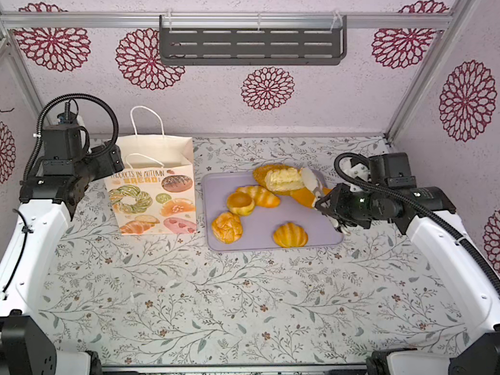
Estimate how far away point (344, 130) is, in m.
1.280
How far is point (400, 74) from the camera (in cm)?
110.5
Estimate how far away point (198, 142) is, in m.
1.232
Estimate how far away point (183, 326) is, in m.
0.845
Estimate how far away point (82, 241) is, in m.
0.985
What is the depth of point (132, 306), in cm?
87.5
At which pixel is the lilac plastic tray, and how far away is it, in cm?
(257, 232), 99.5 cm
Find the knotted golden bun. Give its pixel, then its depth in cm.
(227, 227), 96.6 cm
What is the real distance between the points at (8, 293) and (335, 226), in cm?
59.1
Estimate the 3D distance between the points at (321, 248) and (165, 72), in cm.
68.1
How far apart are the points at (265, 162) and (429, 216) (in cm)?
66.7
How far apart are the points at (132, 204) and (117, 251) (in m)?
0.161
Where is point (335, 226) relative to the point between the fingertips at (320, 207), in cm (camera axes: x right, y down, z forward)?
0.7, 3.2, -8.0
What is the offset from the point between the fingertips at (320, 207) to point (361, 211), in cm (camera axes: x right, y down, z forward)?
3.6, -0.6, -13.4
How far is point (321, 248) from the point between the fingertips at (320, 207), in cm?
20.1
